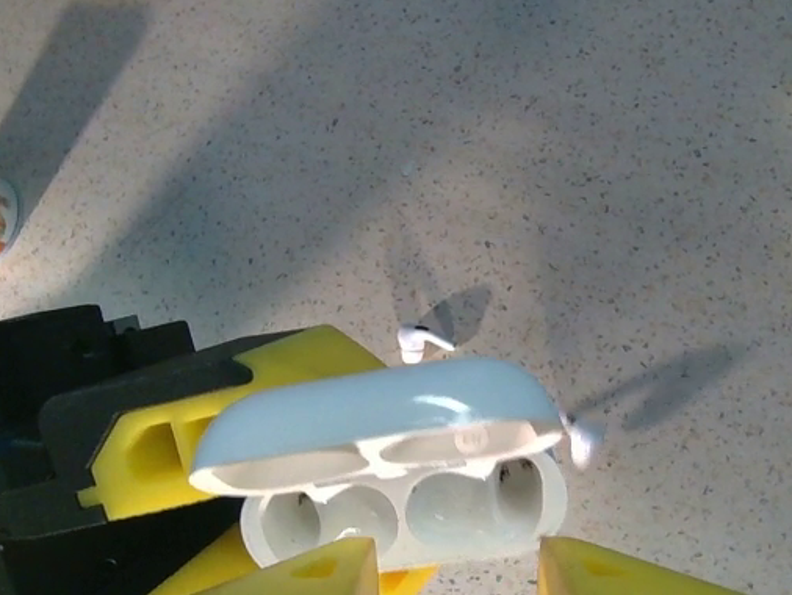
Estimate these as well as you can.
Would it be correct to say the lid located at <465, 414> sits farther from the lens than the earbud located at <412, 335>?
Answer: no
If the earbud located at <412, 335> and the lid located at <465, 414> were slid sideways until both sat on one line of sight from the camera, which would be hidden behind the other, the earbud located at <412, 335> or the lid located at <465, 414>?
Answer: the earbud
